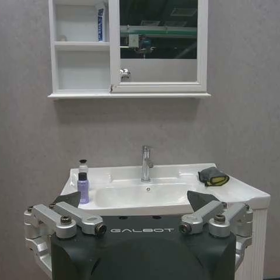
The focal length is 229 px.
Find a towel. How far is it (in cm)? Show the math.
Position in the image: (213, 176)
Edges: (198, 176), (229, 176)
Size in pixels = 229 - 198 = 31 px
Real size ≈ 14.8 cm
Distance = focal length · real size / size in pixels = 229 · 14.8 / 31 = 109.3 cm
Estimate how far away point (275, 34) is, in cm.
124.1
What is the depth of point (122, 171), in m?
1.225
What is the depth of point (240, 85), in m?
1.258
